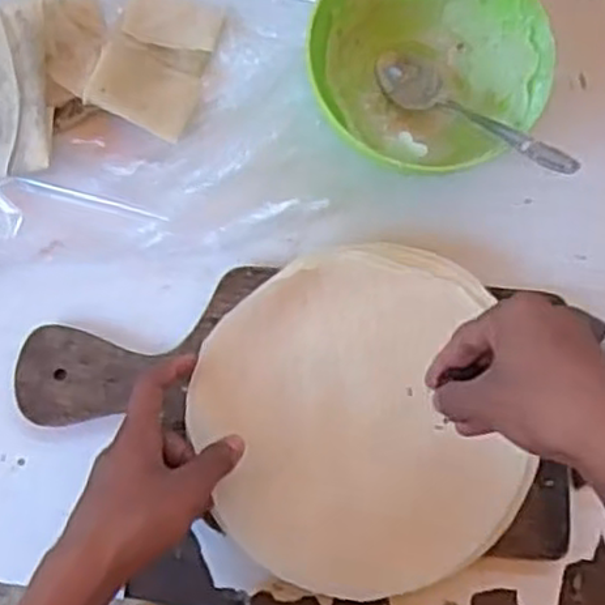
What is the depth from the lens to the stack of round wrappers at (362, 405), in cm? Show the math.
Edges: (360, 244), (360, 601)
True size across the view ≈ 22.3 cm
Size in the image = 601 − 244 = 357 px
Focal length ≈ 870 px
Distance from the camera = focal length × true size ÷ size in the image = 870 × 22.3 ÷ 357 = 54.3 cm
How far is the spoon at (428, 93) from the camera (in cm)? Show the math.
Edges: (376, 79), (579, 163)
True size across the view ≈ 14.0 cm
Size in the image = √((579 − 376)² + (163 − 79)²) = 220 px
Distance from the camera = focal length × true size ÷ size in the image = 870 × 14.0 ÷ 220 = 55.4 cm
